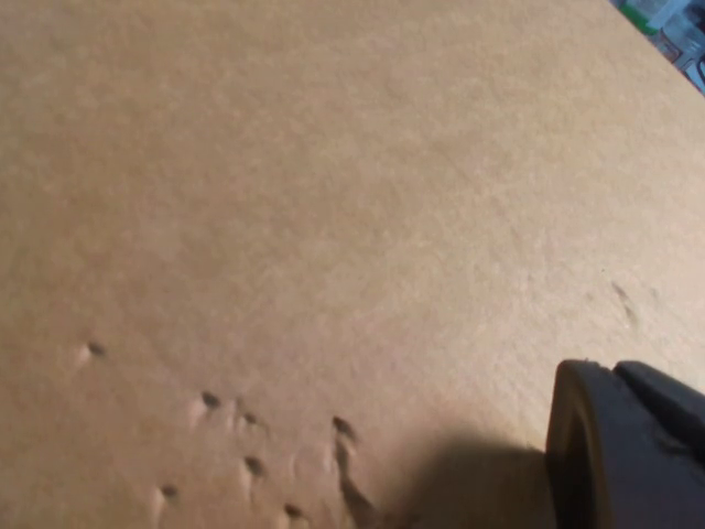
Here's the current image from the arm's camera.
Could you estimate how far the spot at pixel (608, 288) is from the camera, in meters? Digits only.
0.153
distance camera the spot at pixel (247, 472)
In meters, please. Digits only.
0.098
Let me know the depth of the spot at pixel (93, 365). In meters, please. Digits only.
0.098
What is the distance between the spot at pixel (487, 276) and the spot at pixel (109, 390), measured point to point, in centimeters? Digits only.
7.8
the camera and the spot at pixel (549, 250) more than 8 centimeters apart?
yes
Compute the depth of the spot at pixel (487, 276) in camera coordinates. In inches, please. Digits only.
5.5
